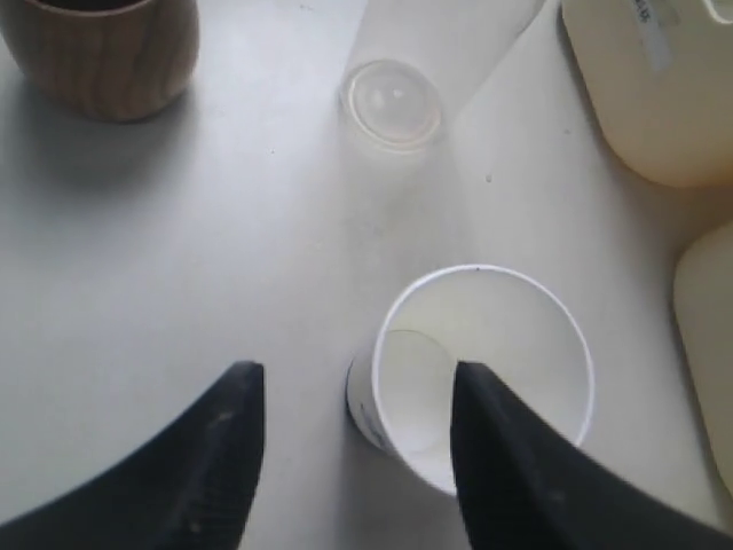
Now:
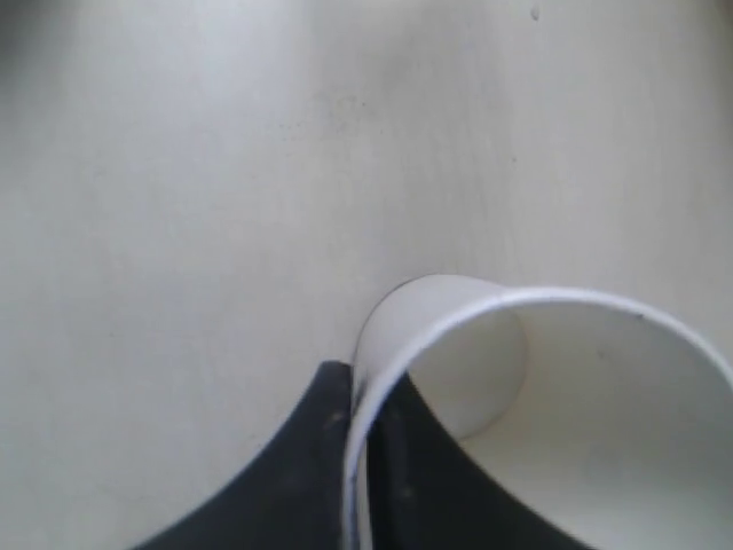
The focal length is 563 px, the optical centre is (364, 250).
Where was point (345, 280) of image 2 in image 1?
[360, 346]
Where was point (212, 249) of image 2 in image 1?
[271, 319]
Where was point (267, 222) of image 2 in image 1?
[309, 303]
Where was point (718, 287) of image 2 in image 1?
[618, 368]
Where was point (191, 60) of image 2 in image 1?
[266, 194]
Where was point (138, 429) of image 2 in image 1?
hidden
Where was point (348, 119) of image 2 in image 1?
[366, 238]
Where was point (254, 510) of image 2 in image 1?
on the gripper
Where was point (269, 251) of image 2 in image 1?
[309, 323]
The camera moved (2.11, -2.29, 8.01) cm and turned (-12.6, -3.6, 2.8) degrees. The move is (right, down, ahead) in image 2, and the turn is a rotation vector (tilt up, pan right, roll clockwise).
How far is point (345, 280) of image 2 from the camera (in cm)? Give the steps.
Same point in image 1: (360, 346)
Lens distortion: small
Without the rotation = (360, 346) rotated by (12.6, 3.6, -2.8) degrees = (397, 221)
Disparity in y = 221 - 280 = -59 px
Pixels from centre = 221 - 250 = -29 px
Depth = (focal length * move down - pixels from centre * move ahead) / disparity = (563 * (-2.29) - (-29) * 8.01) / (-59) = (-1289.27 - (-232.29)) / (-59) = -1056.98 / (-59) = 17.9 cm
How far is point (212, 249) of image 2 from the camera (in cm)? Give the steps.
Same point in image 1: (271, 319)
Lens distortion: small
Without the rotation = (271, 319) rotated by (12.6, 3.6, -2.8) degrees = (308, 198)
Disparity in x = 308 - 212 = 96 px
Pixels from centre = 308 - 364 = -56 px
Depth = (focal length * move right - pixels from centre * move ahead) / disparity = (563 * 2.11 - (-56) * 8.01) / 96 = (1187.93 - (-448.56)) / 96 = 1636.49 / 96 = 17.0 cm
